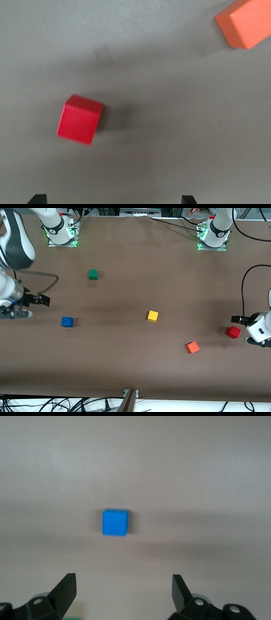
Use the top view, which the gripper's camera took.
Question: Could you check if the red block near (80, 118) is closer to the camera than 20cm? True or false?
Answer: false

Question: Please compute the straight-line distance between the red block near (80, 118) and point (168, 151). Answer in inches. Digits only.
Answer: 6.2

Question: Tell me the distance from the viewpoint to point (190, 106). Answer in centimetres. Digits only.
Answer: 35.1

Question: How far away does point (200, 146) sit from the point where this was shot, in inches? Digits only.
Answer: 14.6

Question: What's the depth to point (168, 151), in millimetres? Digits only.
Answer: 370

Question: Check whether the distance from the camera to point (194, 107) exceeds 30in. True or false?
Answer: false

